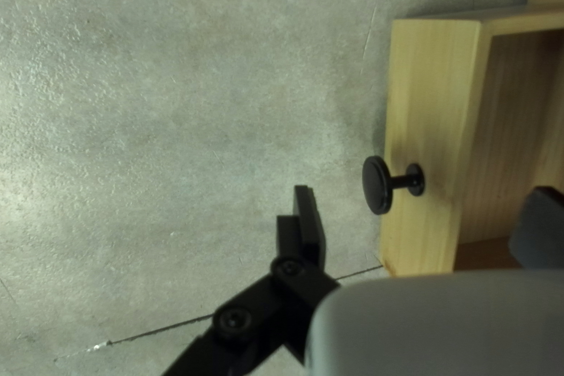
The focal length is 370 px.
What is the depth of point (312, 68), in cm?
20.6
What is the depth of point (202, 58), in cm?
19.5
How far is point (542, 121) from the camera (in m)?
0.231
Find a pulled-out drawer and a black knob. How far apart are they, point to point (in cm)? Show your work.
Pulled-out drawer: pixel (430, 90), depth ≈ 16.9 cm
Black knob: pixel (377, 185), depth ≈ 18.5 cm
Offset in the image plane ≈ 4.7 cm
Depth offset = 18.5 - 16.9 = 1.6 cm
Distance = √(offset in the image plane² + depth offset²) = √(4.7² + 1.6²) = 5.0 cm
